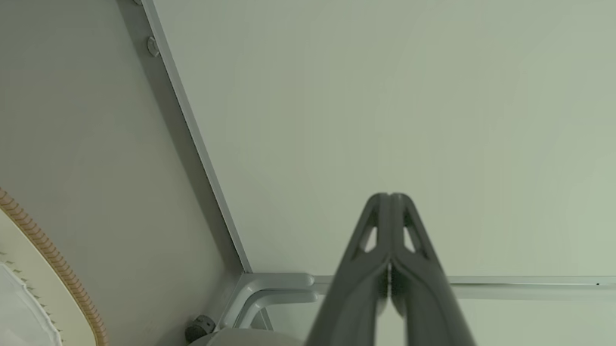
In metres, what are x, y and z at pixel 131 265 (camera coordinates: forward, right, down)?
(0.726, -0.315, 0.168)

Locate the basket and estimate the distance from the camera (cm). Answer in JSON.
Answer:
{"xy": [75, 316], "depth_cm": 45.8}

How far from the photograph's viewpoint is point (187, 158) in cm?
89.4

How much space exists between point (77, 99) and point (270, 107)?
11.74 inches

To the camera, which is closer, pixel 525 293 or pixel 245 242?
pixel 525 293

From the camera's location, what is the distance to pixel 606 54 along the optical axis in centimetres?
49.6

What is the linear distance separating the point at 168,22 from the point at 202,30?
6.1 centimetres

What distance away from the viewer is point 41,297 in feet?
1.474

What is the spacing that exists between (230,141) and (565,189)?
67.5 centimetres

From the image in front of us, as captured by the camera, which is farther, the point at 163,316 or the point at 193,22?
the point at 163,316

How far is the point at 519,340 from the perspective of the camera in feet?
2.800

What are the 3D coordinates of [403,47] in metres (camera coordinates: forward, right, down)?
(0.596, 0.159, -0.210)

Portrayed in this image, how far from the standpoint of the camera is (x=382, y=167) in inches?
28.68

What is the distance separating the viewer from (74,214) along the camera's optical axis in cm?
62.3

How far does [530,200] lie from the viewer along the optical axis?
66.4 centimetres

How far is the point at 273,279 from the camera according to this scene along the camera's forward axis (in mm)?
986

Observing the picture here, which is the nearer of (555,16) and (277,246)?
(555,16)

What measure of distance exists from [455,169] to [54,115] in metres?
0.659
